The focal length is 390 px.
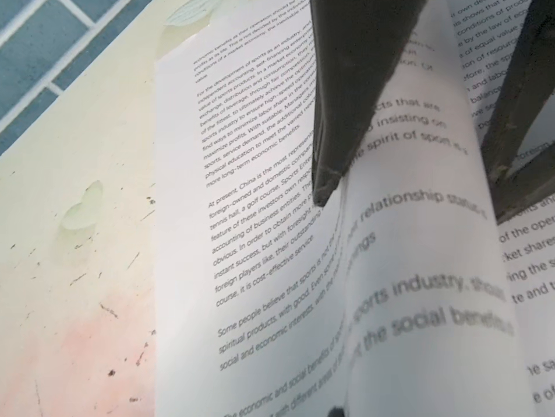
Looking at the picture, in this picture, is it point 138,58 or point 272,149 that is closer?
point 272,149

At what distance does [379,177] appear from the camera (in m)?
0.09

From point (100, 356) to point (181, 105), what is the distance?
0.14 m

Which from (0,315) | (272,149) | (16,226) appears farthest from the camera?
(16,226)

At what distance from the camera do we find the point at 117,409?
0.594ft

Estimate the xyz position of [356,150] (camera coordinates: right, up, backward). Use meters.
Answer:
(0.020, 0.013, -0.096)

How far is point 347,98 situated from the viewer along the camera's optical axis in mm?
81

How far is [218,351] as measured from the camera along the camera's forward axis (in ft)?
0.54

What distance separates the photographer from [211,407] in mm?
155

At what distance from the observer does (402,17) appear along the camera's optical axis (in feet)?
0.21

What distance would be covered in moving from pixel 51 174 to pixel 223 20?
0.16 m

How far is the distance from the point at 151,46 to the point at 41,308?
187 millimetres

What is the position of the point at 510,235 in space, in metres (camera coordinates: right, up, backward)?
(0.077, -0.009, -0.118)

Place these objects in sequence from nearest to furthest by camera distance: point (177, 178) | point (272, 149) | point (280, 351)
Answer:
1. point (280, 351)
2. point (272, 149)
3. point (177, 178)

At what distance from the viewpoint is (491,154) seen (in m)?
0.11

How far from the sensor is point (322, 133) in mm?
99

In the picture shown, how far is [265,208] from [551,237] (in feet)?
0.38

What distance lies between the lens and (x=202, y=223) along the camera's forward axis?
20.1cm

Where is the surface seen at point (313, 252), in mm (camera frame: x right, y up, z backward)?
(16, -17, -159)

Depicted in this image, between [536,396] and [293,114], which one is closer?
[536,396]

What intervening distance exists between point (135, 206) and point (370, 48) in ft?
0.63

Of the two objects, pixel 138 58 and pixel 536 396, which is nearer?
pixel 536 396

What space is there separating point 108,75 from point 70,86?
0.05 m
